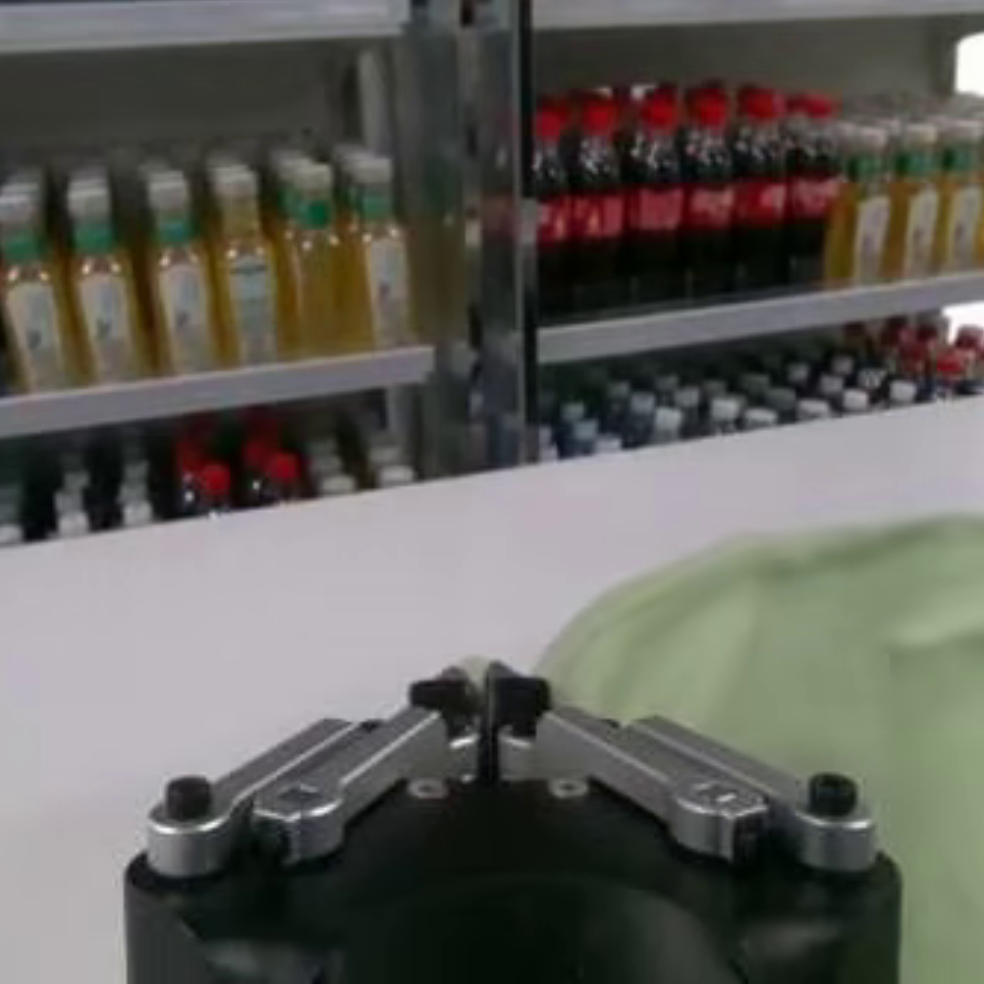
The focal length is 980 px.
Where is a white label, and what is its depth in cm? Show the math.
Pixel: (27, 296)
Endpoints: (27, 282), (44, 387)
Apparent size = sqrt((44 - 27)^2 + (387 - 282)^2) = 106 px
True size ≈ 10.5 cm
Depth = focal length * true size / apparent size = 980 * 10.5 / 106 = 97.1 cm
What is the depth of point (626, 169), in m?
1.115
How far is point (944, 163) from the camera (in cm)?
122.5
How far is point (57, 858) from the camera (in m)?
0.295
